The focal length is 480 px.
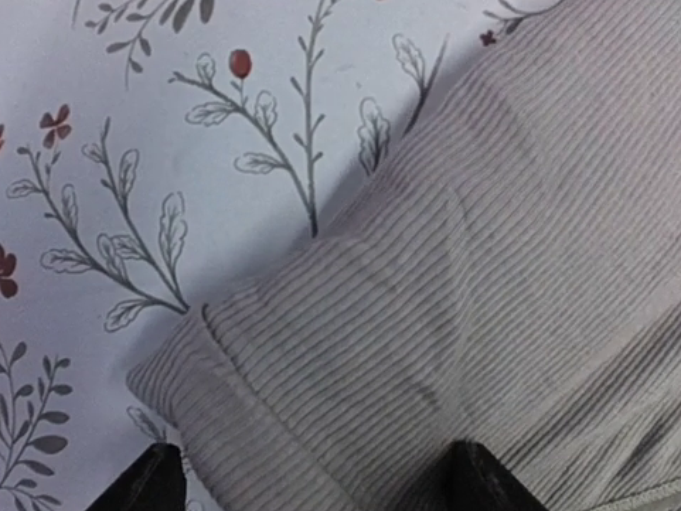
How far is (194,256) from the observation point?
0.11 metres

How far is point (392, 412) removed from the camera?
92 mm

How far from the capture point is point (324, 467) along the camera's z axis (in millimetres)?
92

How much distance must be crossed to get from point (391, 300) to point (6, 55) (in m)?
0.14

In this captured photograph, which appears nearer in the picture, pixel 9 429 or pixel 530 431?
pixel 530 431

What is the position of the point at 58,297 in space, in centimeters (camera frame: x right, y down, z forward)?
(-7.4, 1.2, 11.2)

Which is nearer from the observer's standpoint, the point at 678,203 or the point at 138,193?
the point at 678,203

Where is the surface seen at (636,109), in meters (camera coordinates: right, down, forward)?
(0.065, -0.030, 0.088)

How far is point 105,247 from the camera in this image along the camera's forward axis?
111 mm

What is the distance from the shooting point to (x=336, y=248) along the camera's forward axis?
0.312 feet

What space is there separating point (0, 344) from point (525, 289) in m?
0.14

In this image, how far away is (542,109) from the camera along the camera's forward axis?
0.296 ft

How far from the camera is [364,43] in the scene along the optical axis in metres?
0.10

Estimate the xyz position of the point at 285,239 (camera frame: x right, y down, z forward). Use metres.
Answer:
(-0.012, -0.003, 0.105)

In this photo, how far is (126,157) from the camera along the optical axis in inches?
4.34

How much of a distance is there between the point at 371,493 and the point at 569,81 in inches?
3.76

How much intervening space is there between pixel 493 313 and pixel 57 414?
0.11m

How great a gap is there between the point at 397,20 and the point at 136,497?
0.370ft

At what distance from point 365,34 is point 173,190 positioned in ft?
0.19

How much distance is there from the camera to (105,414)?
11.0cm

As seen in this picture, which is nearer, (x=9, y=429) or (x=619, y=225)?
(x=619, y=225)
